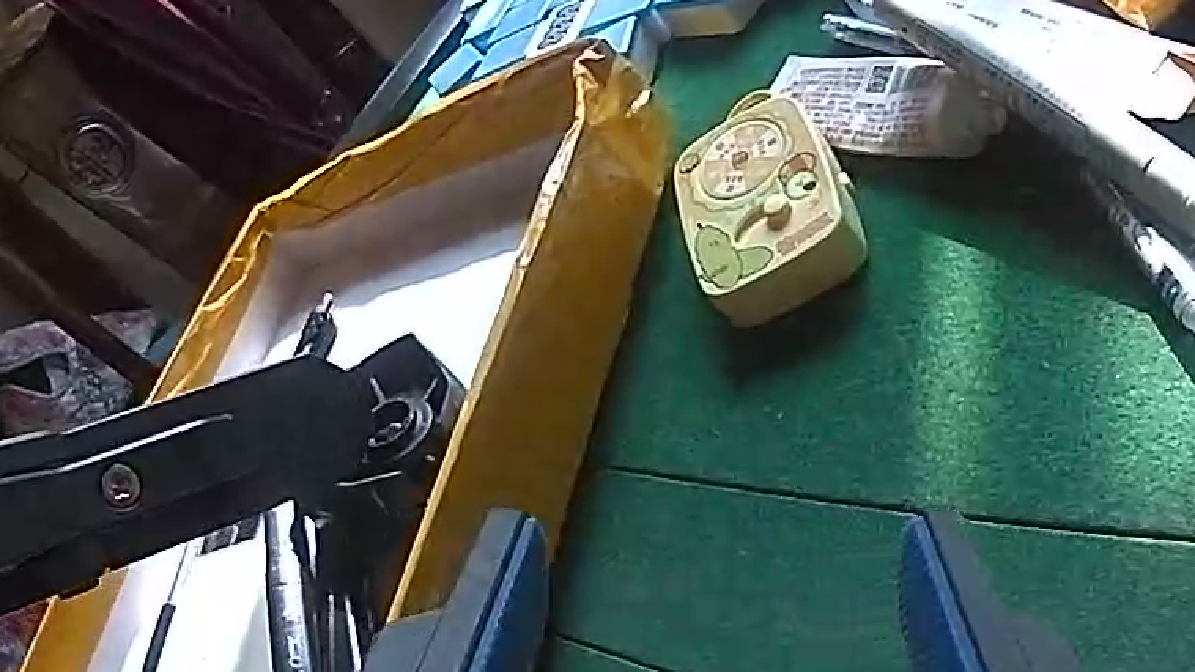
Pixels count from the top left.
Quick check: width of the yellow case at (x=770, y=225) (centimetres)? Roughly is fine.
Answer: 5
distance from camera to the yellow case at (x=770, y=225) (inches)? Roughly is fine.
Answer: 10
